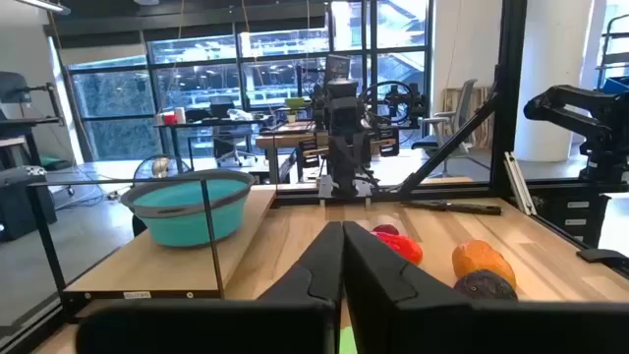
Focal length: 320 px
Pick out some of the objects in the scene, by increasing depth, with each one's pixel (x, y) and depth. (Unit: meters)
1. orange vegetable: [469, 257], 0.405 m
2. teal plastic basin: [172, 210], 0.406 m
3. gray office chair: [443, 125], 3.401 m
4. gray office chair: [226, 138], 4.313 m

